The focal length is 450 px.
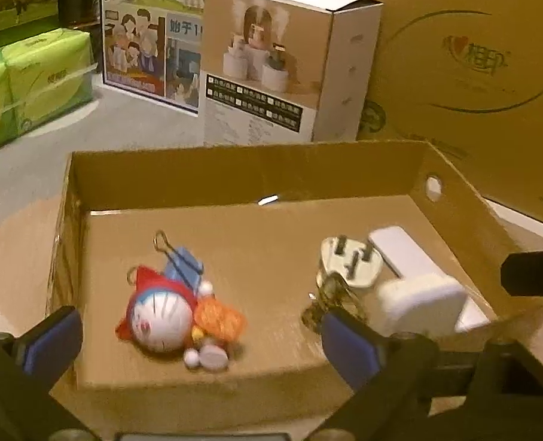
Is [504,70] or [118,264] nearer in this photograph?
[118,264]

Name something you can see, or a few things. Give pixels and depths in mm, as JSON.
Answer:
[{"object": "white product box", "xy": [275, 58], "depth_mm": 363}, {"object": "blue binder clip", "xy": [185, 265], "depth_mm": 310}, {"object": "shallow cardboard tray", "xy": [245, 151], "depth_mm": 363}, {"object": "large cardboard box", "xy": [502, 35], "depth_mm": 375}, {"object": "round blue-and-white cartoon cat toy", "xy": [161, 318], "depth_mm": 243}]

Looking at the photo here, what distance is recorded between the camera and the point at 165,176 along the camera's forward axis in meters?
0.356

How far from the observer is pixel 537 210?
0.451m

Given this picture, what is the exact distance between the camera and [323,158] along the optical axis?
39.0cm

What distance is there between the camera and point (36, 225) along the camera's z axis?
33.6 cm

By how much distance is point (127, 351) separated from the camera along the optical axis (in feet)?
0.861

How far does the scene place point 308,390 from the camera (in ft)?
0.720

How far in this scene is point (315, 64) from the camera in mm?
347

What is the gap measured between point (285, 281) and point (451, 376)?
24.8cm

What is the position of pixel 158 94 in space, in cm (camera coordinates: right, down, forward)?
(-14.3, -16.3, 54.4)

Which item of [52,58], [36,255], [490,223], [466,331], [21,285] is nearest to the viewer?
[466,331]

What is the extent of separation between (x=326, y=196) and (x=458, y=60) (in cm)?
20.0

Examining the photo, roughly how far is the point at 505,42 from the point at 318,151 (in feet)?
0.748

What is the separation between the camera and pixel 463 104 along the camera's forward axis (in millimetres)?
434

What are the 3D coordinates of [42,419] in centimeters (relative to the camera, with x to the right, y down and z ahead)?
(-3.6, 3.3, 6.1)

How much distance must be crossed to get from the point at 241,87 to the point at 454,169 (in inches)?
8.24
